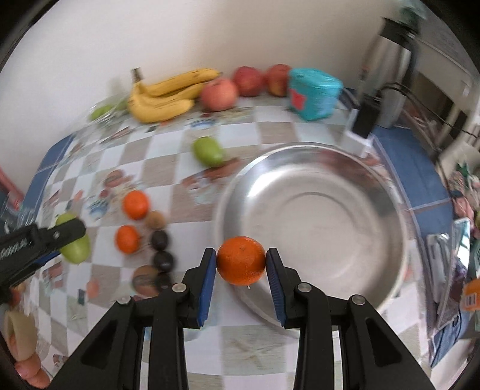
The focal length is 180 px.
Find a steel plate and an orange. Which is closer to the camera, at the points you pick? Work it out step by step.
Steel plate: pixel (390, 234), depth: about 17.5 cm
Orange: pixel (241, 260), depth: about 11.6 cm
Comparison: 11.6 < 17.5
Answer: orange
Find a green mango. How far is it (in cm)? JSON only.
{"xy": [208, 151], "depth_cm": 24.3}
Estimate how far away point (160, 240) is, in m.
0.195
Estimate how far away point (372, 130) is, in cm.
21.8
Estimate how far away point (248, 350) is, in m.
0.149
